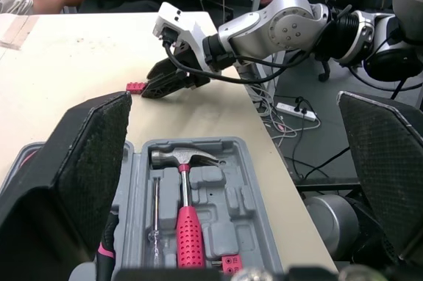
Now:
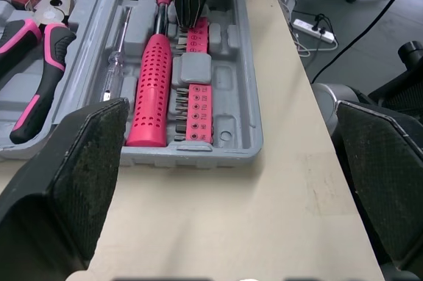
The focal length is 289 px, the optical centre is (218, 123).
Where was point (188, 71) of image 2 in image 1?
[218, 243]
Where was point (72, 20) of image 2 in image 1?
[113, 203]
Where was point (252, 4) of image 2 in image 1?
[254, 151]
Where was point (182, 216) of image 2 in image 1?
out of view
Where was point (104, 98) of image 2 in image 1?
out of view
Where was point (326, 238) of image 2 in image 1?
out of view
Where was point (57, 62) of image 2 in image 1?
[108, 250]
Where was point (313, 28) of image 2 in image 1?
[295, 110]
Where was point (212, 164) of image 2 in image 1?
out of view
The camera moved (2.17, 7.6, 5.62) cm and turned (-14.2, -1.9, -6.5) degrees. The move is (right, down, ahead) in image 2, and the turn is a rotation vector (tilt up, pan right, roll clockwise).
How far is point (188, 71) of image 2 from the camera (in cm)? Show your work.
Same point in image 1: (218, 243)
Lens distortion: small
Without the rotation = (218, 243) rotated by (14.2, 1.9, 6.5) degrees = (219, 165)
Disparity in y = 165 - 71 = 94 px
Pixels from centre = 165 - 123 = 42 px
Depth = (focal length · move down - pixels from centre · move ahead) / disparity = (289 · 7.6 - 42 · 5.62) / 94 = (2196.4 - 236.04) / 94 = 1960.36 / 94 = 20.9 cm
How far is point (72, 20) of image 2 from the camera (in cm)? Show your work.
Same point in image 1: (113, 203)
Lens distortion: small
Without the rotation = (113, 203) rotated by (14.2, 1.9, 6.5) degrees = (123, 118)
Disparity in y = 118 - 20 = 98 px
Pixels from centre = 118 - 123 = -5 px
Depth = (focal length · move down - pixels from centre · move ahead) / disparity = (289 · 7.6 - (-5) · 5.62) / 98 = (2196.4 - (-28.1)) / 98 = 2224.5 / 98 = 22.7 cm
